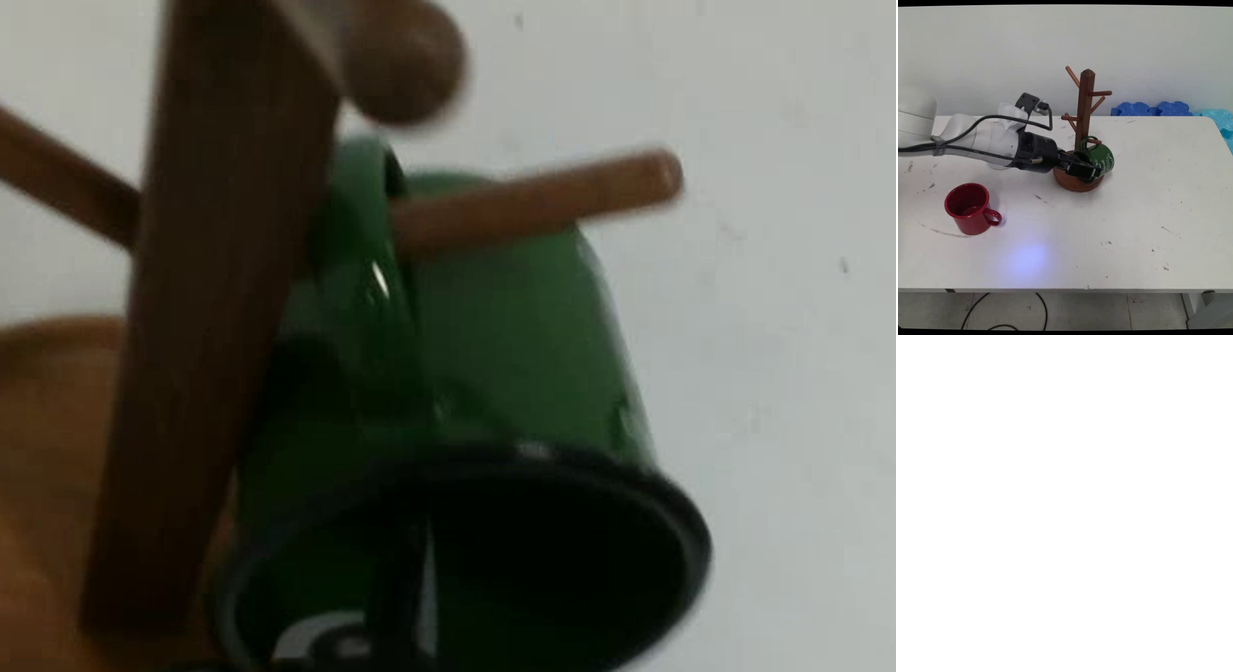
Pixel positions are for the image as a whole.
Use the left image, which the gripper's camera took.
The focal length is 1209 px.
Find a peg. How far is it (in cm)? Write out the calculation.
Pixel: (544, 197)
Edges: (393, 232), (683, 175)
Size in pixels = sqrt((683 - 393)**2 + (232 - 175)**2) = 296 px
Real size ~ 4.4 cm
Depth = focal length * real size / size in pixels = 1209 * 4.4 / 296 = 18.0 cm
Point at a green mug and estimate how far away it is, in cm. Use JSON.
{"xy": [509, 351], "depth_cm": 19.5}
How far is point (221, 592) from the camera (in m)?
0.201
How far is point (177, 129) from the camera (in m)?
0.157
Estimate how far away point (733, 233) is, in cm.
44.5
